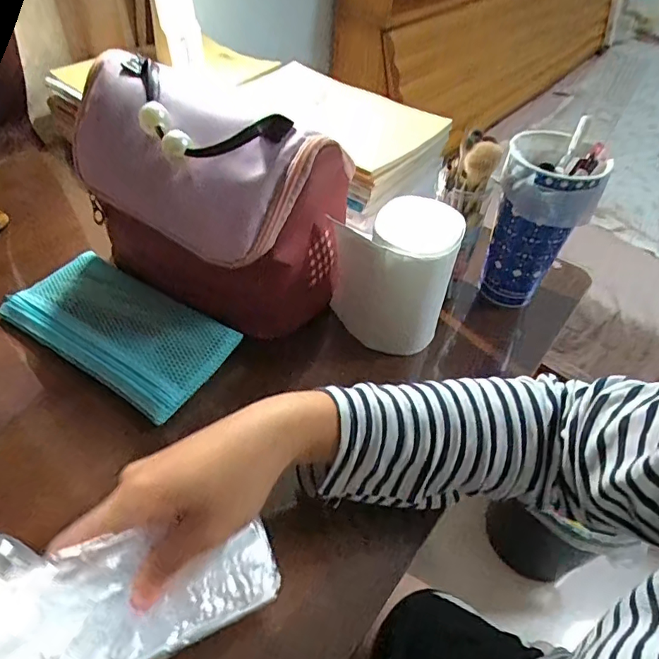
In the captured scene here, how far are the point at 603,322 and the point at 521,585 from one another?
0.583 meters

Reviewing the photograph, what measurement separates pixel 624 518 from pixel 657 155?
4.402 feet

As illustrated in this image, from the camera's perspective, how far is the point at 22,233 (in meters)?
0.661

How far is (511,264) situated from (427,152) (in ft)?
0.541

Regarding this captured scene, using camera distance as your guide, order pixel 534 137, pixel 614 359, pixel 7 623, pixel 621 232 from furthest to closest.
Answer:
pixel 621 232 → pixel 614 359 → pixel 534 137 → pixel 7 623

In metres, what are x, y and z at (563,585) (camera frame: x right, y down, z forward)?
(0.490, 0.538, 1.054)

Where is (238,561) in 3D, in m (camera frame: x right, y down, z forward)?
(-0.053, 0.134, 0.292)

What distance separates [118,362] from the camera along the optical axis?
432 mm

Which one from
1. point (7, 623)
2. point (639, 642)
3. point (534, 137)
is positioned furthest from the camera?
point (534, 137)

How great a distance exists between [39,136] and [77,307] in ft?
1.277

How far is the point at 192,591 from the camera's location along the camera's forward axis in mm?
280

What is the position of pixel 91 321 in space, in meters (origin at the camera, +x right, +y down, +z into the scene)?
(-0.220, -0.007, 0.465)

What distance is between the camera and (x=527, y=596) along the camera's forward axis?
106.4cm

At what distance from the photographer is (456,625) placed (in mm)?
517

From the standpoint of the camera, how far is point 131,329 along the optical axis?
0.461 metres

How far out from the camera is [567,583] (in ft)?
3.449

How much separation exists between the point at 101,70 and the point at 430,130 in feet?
1.379

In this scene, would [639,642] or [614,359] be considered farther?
[614,359]

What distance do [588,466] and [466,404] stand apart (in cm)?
8.1

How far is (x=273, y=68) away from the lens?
0.763 meters

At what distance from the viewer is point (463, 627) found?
0.517 meters

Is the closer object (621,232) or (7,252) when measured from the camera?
(7,252)

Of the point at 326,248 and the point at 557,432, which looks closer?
the point at 557,432
